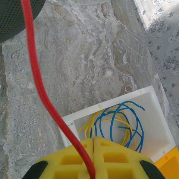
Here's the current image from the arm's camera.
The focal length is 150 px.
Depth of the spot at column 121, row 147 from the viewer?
Depth: 0.075 m.

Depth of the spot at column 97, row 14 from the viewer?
Depth: 0.368 m.

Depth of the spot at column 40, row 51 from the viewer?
Depth: 0.281 m.

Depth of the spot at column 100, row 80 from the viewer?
Depth: 0.324 m.

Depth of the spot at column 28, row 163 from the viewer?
Depth: 0.229 m.

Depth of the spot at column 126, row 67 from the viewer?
Depth: 0.365 m.

